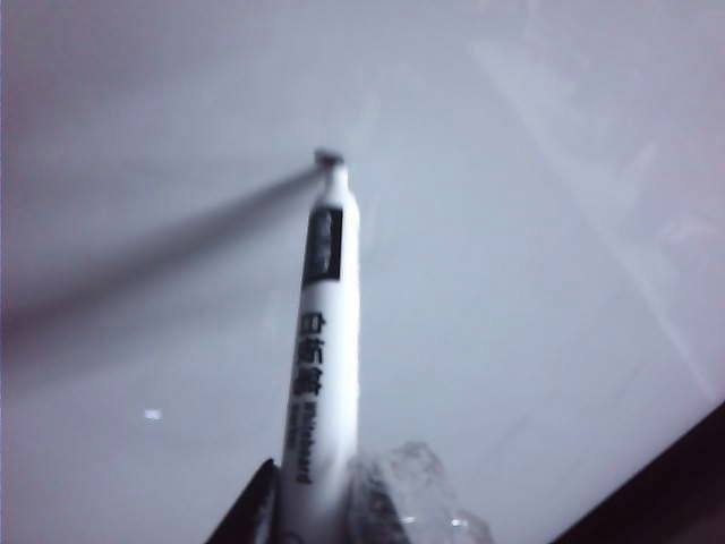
Which of these is closer to the viewer: the marker pen at (320, 375) or the spot at pixel (519, 495)?
A: the marker pen at (320, 375) B: the spot at pixel (519, 495)
A
is the spot at pixel (220, 215) further away than 300 mm from cam
A: No B: Yes
A
the spot at pixel (350, 366) further from lens than the spot at pixel (394, 426)
A: No B: Yes
A
